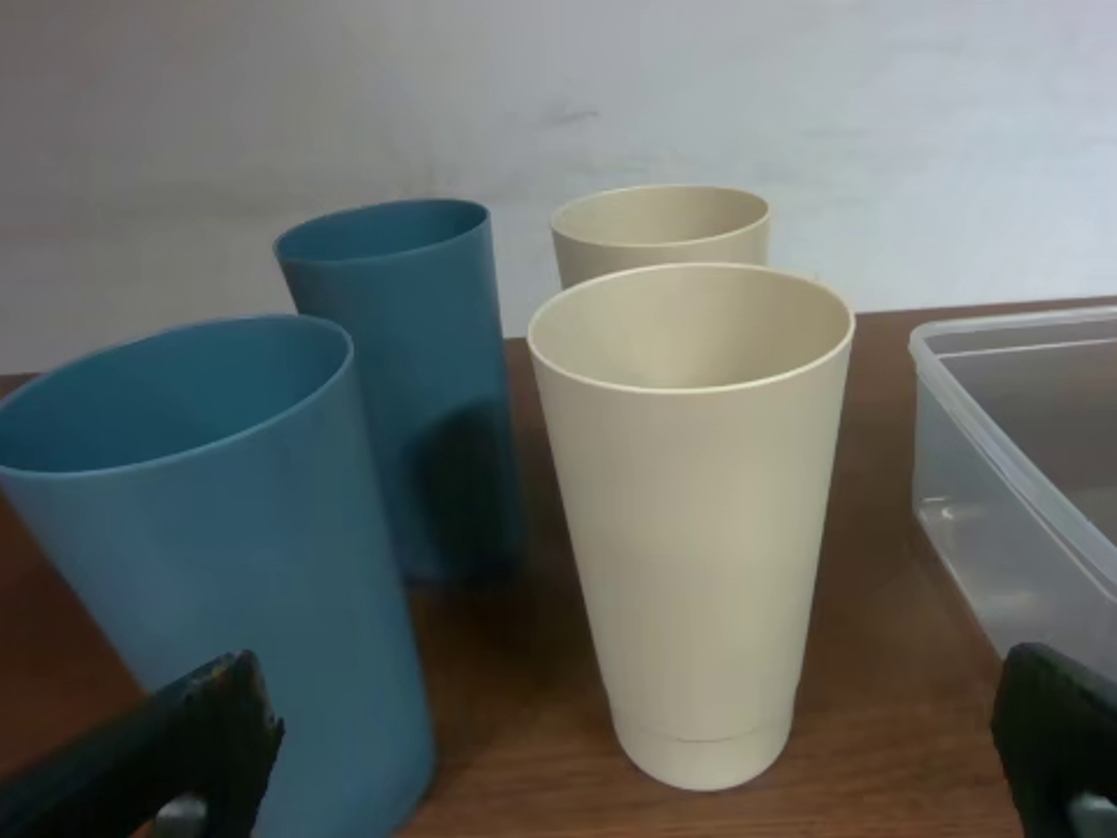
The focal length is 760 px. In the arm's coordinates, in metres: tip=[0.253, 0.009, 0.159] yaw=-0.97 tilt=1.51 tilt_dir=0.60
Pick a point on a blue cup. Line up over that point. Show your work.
Blue cup: at (389, 264)
Spot straight below the gripper: below the image
Gap right in the image: about -0.094 m
Gap up in the image: about 0.208 m
Image right, in the arm's axes = (cos(yaw), sin(yaw)) = (cos(-0.97), sin(-0.97)) = (0.565, -0.825)
Image up, in the arm's axes = (-sin(yaw), cos(yaw)) = (0.825, 0.565)
Move = gap right * image right + gap up * image up = -0.094 * (0.565, -0.825) + 0.208 * (0.825, 0.565) = (0.118, 0.195) m
Goal = tip + move = (0.253, 0.009) + (0.118, 0.195) = (0.371, 0.204) m
Distance to move = sqrt(0.118^2 + 0.195^2) = 0.228 m
Lined up before the move (within 0.02 m)? 0.228 >= 0.02, so no
